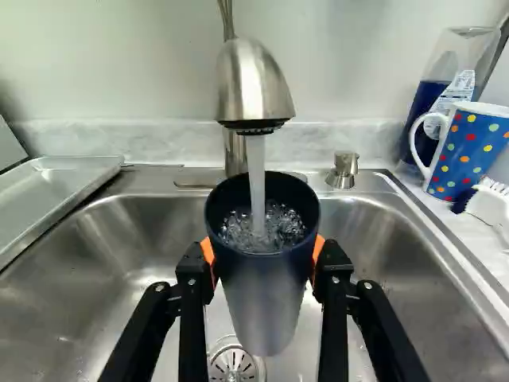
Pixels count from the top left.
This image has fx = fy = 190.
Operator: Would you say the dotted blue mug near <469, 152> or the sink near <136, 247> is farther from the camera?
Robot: The sink.
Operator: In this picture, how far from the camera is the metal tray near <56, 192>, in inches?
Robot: 14.1 in.
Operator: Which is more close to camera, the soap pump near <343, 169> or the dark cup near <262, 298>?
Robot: The dark cup.
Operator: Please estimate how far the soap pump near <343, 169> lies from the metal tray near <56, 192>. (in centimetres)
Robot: 54.5 cm.
